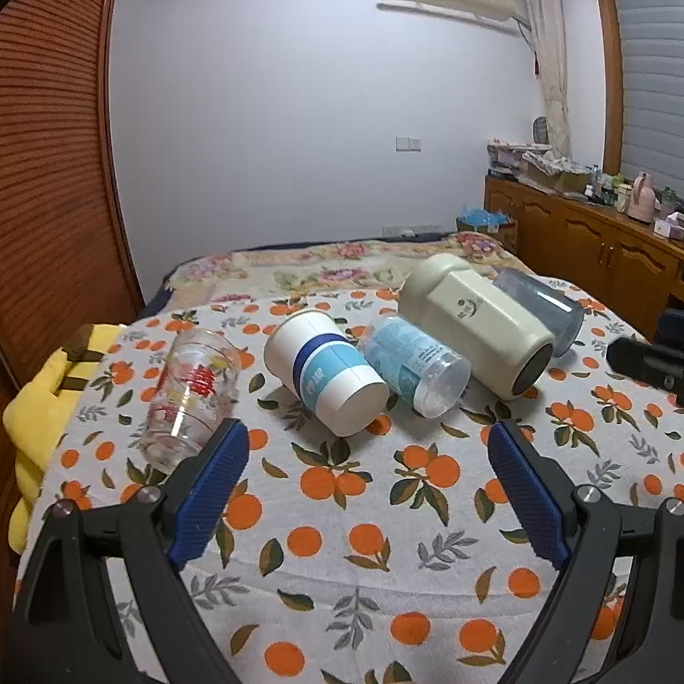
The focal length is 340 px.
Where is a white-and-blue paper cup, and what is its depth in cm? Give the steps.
Pixel: (309, 353)
Opposite edges: (280, 324), (374, 419)
Size in the image = sqrt((374 - 280)**2 + (419 - 324)**2) = 134 px
Physical size ~ 10.1 cm
Depth = focal length * physical size / size in the image = 340 * 10.1 / 134 = 25.6 cm
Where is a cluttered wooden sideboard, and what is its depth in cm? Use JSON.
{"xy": [643, 273], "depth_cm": 108.6}
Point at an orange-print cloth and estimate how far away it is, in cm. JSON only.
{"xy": [380, 549], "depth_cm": 16.9}
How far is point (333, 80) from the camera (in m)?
1.63
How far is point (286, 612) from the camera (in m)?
0.13
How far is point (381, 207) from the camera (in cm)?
214.2
